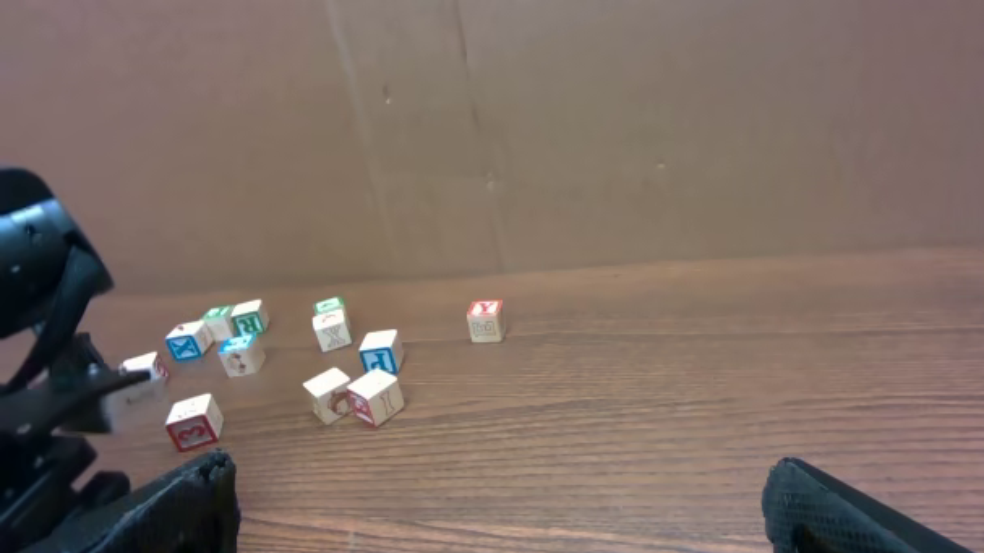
| lateral gap from the fingertips to the small white letter cube at (x=326, y=388) | 15.4 centimeters left. |
| forward gap from fingertips along the gripper's axis to the small white letter cube at (x=326, y=388) | 28.0 centimeters. |
